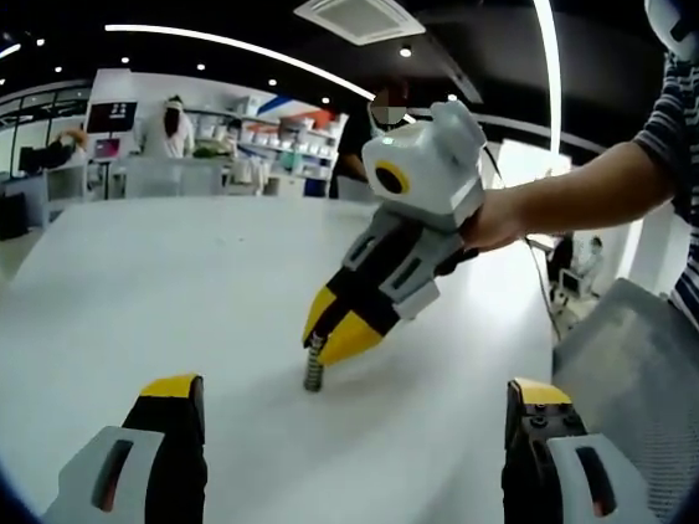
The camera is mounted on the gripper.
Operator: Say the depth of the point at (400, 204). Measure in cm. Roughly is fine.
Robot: 19 cm
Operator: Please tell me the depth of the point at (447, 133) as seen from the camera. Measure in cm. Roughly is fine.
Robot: 14 cm
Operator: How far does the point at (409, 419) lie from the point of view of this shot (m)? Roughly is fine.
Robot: 0.18 m
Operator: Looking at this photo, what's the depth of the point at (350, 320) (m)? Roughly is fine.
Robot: 0.18 m
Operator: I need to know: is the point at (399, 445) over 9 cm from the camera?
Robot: yep
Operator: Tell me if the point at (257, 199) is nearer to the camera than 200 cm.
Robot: yep
